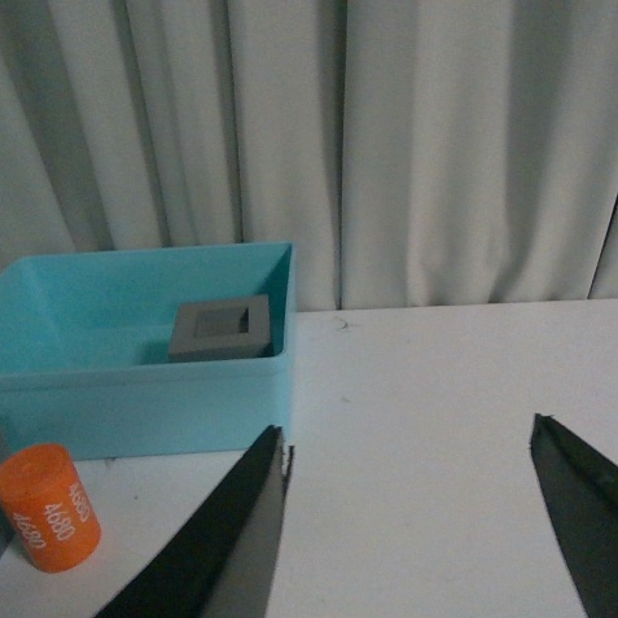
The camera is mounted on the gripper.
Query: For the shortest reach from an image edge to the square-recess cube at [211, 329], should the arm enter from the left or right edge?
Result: Left
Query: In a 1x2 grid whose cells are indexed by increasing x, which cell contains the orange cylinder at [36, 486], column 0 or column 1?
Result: Column 0
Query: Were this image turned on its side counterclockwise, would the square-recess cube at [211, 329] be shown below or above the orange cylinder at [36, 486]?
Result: Above
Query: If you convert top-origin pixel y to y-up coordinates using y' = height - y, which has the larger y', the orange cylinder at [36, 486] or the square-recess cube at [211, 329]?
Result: The square-recess cube
